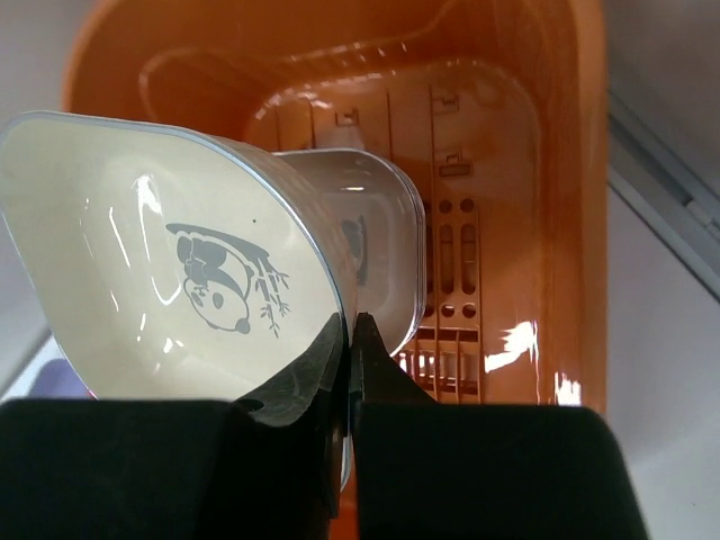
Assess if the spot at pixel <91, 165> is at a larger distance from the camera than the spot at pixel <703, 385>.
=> no
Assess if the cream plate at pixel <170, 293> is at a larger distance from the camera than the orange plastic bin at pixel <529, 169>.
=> no
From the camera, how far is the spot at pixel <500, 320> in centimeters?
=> 31.5 centimeters
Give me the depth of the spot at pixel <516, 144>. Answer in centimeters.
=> 29.8 centimeters
